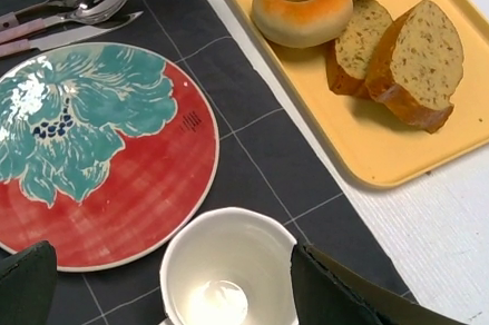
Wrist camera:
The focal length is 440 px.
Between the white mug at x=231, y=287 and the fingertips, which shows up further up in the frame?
The fingertips are further up in the frame.

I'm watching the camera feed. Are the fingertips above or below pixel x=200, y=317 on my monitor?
The fingertips appear above pixel x=200, y=317 in the camera image.

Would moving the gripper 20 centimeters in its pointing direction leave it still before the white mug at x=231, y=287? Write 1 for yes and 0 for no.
0

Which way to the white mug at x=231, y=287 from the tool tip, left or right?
My answer: right.

